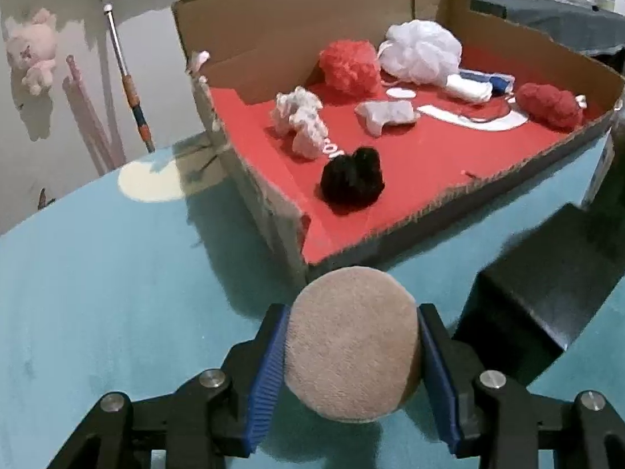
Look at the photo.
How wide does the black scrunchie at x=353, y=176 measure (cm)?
4.0 centimetres
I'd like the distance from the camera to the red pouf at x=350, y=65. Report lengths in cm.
31.0 centimetres
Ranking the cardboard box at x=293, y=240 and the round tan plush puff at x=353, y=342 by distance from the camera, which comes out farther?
the cardboard box
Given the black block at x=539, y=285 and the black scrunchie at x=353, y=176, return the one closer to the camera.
the black block
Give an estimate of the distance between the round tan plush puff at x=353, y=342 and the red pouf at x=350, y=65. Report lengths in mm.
280 millimetres
